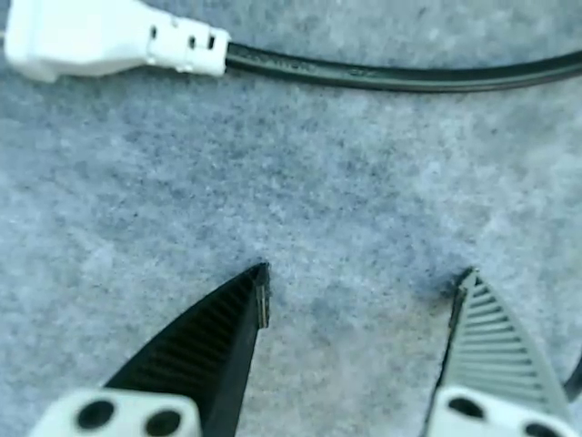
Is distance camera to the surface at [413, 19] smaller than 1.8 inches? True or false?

false

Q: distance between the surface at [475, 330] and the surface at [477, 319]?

0.4 centimetres

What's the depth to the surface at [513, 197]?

10.5 centimetres

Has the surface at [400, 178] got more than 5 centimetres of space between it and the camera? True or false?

true

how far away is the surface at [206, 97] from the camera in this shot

9.5 centimetres

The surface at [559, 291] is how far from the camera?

11.7 centimetres

